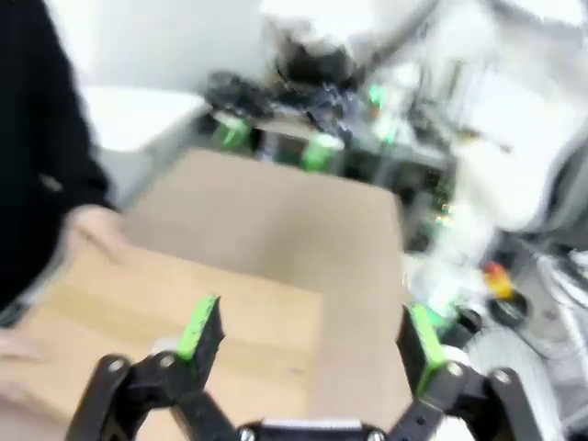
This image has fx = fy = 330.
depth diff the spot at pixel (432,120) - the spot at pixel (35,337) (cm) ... 172
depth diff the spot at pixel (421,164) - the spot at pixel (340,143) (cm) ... 136
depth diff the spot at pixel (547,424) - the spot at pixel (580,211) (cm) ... -24
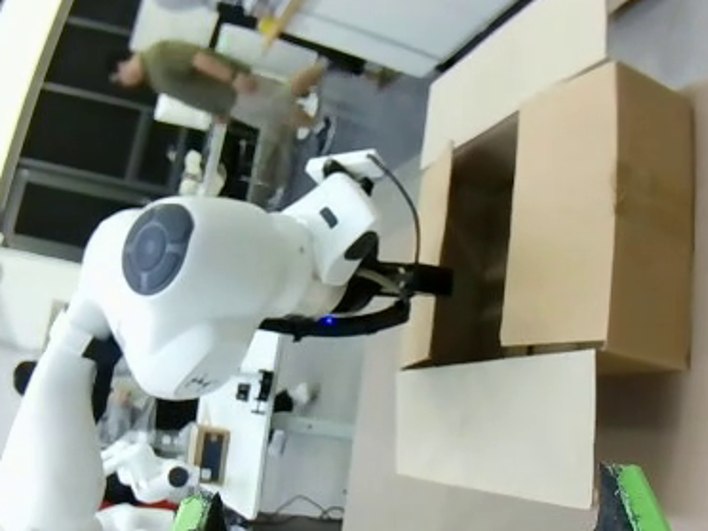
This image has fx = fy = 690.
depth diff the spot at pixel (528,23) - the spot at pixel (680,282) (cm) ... 14
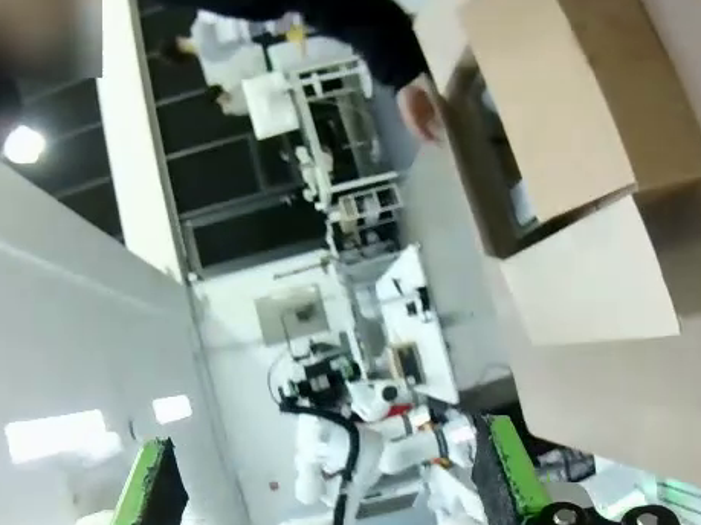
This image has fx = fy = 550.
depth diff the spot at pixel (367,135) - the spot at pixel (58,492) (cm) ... 309
